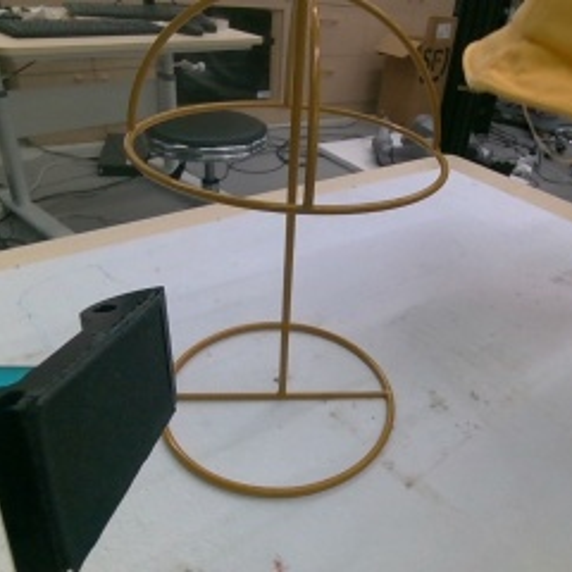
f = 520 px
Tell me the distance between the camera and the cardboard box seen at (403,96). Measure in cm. 312.8 centimetres
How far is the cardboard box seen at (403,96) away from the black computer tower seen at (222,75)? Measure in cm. 112.1 centimetres
